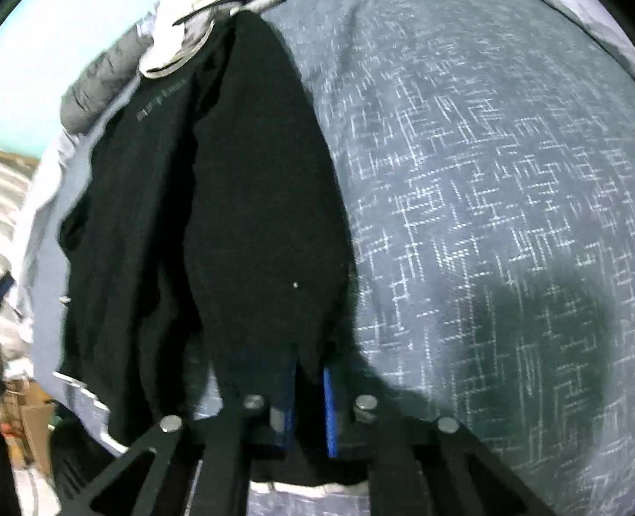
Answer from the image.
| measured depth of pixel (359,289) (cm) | 11.2 |
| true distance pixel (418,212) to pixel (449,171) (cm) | 2.8 |
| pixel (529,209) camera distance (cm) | 8.8 |
